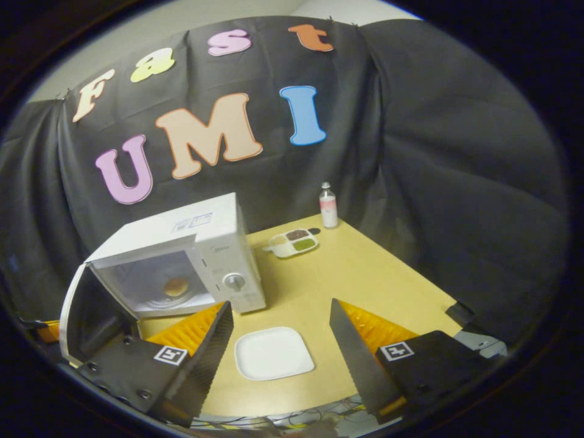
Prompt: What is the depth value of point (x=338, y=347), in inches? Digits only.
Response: 11.0

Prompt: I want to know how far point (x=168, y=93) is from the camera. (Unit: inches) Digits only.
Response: 18.8

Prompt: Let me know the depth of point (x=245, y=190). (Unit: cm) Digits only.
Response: 72.0

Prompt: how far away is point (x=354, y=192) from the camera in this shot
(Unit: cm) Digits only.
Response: 84.8

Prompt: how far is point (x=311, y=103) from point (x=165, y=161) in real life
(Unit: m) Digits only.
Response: 0.630

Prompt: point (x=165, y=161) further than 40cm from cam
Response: yes

